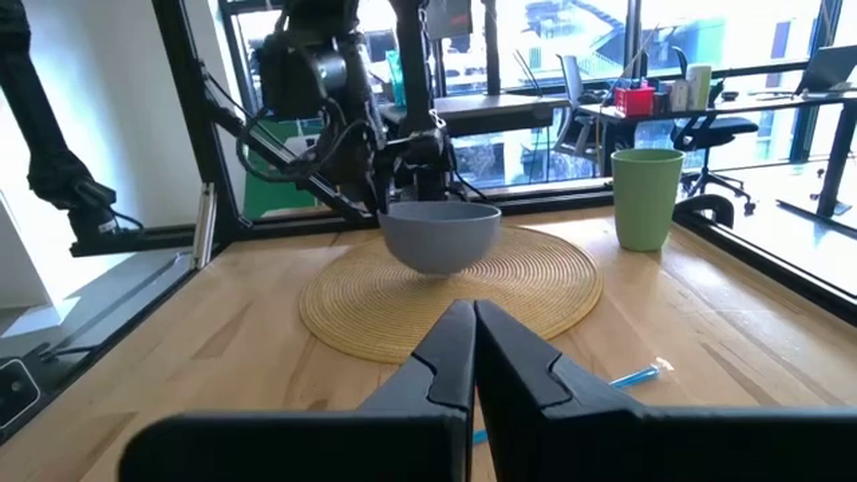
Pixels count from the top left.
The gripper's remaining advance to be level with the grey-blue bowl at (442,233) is thirty-four centimetres.
